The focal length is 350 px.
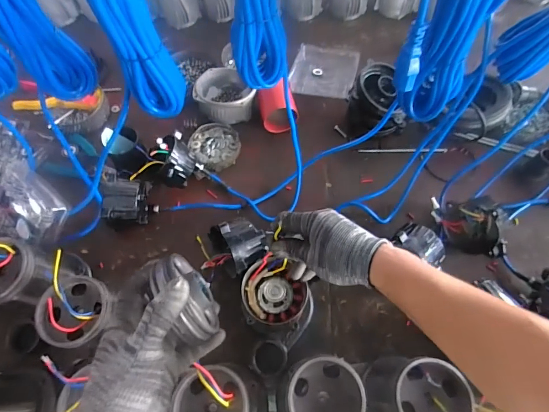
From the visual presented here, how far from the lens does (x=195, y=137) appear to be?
762mm

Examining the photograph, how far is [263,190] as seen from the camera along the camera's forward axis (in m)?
0.738

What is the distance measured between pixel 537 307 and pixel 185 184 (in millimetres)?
641

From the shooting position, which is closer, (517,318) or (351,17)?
(517,318)

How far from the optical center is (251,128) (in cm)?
80.4

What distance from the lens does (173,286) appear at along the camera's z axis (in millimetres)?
304

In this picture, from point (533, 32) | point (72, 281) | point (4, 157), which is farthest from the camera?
point (4, 157)

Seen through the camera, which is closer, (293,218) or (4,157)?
(293,218)

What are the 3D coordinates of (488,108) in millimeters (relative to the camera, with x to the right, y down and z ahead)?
(447, -204, 742)

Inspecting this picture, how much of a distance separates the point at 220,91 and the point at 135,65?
46.7cm

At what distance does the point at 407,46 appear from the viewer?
0.341 m

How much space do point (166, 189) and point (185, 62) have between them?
1.130ft

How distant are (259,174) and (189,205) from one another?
0.161m

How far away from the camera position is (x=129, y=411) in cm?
26.6

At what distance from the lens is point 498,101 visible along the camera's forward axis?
0.720m

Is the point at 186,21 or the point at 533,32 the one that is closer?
the point at 533,32

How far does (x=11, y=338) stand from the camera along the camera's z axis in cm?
57.3

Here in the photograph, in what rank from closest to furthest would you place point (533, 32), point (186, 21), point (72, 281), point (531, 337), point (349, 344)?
point (531, 337), point (533, 32), point (72, 281), point (349, 344), point (186, 21)

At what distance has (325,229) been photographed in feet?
1.309

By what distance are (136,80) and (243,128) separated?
42.3 centimetres

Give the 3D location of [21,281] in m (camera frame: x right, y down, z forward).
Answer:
(-0.346, 0.103, 0.484)

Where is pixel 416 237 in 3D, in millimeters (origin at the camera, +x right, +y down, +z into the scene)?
(233, 52, 580)

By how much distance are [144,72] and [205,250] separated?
35.5cm
